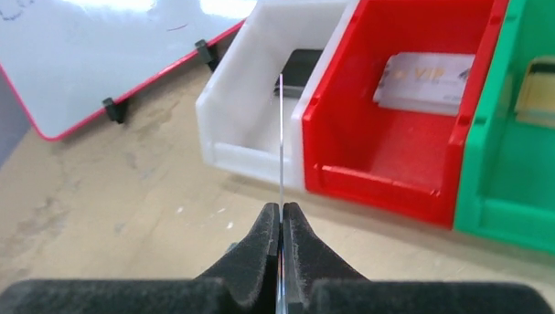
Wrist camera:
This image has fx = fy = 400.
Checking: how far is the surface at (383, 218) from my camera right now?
32.4 centimeters

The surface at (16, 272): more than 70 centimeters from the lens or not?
No

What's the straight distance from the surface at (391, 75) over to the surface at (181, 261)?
27.3 centimeters

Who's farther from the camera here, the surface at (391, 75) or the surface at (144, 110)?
The surface at (144, 110)

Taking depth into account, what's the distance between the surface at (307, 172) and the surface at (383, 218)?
7.3 centimeters

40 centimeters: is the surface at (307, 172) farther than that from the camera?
No

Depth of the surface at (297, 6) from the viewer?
39.7 centimeters

